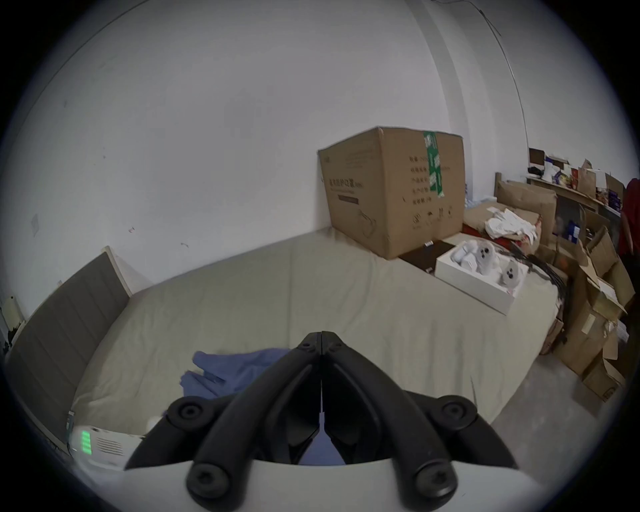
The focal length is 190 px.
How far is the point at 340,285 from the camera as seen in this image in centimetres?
60.8

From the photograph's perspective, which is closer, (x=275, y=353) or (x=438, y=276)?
(x=275, y=353)

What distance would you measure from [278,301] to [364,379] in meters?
0.55

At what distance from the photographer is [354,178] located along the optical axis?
0.76 meters

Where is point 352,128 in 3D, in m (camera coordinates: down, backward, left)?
(-0.820, -1.026, -0.209)

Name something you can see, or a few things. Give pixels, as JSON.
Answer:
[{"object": "grey padded headboard", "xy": [65, 333]}]

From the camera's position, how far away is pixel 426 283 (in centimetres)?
52.3

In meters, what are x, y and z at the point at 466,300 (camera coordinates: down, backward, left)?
(0.122, -0.418, -0.412)

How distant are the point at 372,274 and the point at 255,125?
98.3 centimetres

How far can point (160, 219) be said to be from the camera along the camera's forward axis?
0.83m

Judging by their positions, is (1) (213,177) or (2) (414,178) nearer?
(2) (414,178)

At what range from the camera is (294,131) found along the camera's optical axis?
36.80 inches

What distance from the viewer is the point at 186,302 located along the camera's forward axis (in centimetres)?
66.2

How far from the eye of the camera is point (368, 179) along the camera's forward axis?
66.2 cm

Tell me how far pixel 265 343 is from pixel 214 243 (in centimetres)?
80.3

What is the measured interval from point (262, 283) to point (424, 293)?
0.57 metres

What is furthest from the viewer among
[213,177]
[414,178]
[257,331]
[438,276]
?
[213,177]

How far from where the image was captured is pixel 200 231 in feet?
3.11
